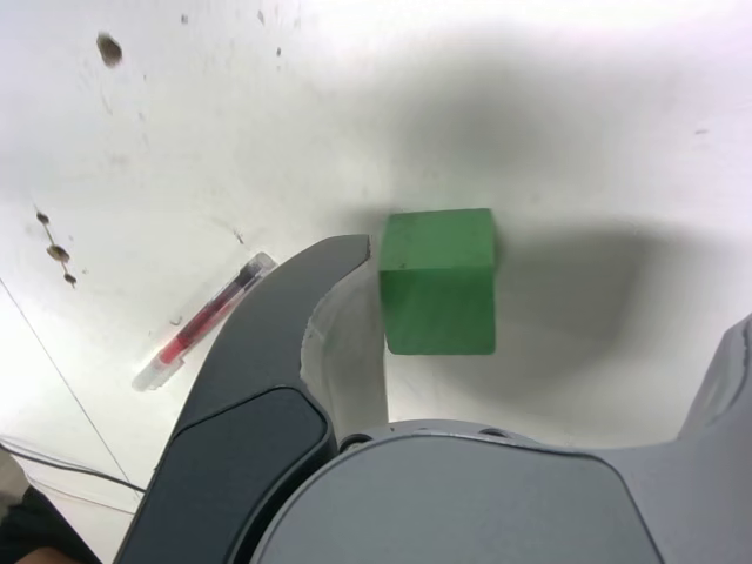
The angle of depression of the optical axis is 52 deg.
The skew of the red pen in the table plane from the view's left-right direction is 48 deg.
